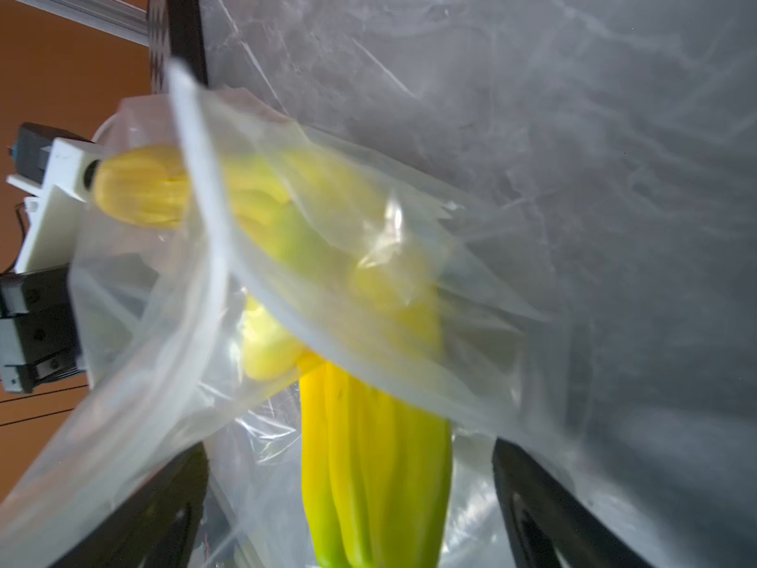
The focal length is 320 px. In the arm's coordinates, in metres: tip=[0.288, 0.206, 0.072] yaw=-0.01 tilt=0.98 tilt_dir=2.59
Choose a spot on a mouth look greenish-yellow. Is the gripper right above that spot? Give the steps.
Mouth look greenish-yellow: at (374, 467)
Going straight down, the gripper lands at: (370, 451)
Error right in the picture ≈ 0.001 m
Error up in the picture ≈ -0.004 m
Picture right, in the arm's axes = (cos(yaw), sin(yaw)) = (cos(-0.01), sin(-0.01)) = (1.000, -0.010)
Picture up, in the arm's axes = (-sin(yaw), cos(yaw)) = (0.010, 1.000)
Move = error right × picture right + error up × picture up = 0.001 × (1.000, -0.010) + (-0.004) × (0.010, 1.000) = (0.001, -0.004) m
New position = tip + move = (0.288, 0.206) + (0.001, -0.004) = (0.289, 0.202) m
Distance to move = √(0.001² + (-0.004)²) = 0.004 m
Lined up (within 0.02 m)? 0.004 < 0.02, so yes
